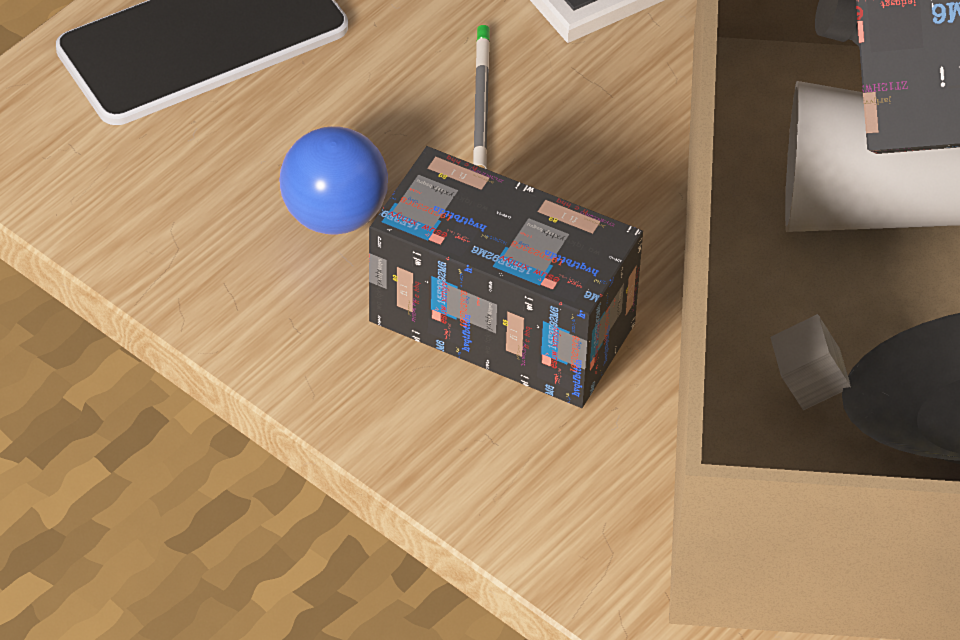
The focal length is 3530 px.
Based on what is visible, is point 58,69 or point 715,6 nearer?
point 715,6

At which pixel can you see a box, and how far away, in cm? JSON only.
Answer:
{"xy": [504, 276], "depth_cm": 174.7}

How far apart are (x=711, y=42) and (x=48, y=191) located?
1.197 feet

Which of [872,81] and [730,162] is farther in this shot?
[730,162]

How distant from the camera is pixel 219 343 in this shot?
5.948 ft

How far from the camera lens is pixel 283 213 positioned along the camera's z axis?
1870 millimetres

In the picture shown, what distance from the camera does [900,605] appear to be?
5.524ft

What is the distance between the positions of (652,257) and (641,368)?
75 mm

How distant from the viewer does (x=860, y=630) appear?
1702mm

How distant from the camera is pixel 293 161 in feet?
6.004

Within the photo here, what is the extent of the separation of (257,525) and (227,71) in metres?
0.937

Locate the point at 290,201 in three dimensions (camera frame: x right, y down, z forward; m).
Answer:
(-0.099, -0.062, 1.834)

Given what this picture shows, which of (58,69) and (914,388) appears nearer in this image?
(914,388)

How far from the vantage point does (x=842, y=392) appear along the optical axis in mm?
1749

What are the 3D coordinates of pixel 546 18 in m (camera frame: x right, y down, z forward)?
(0.037, -0.168, 1.962)

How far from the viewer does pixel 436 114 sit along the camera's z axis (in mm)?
1917

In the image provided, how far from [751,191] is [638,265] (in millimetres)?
123

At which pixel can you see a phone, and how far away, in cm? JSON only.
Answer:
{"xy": [188, 48], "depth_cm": 193.3}

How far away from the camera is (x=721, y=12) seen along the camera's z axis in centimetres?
194.0
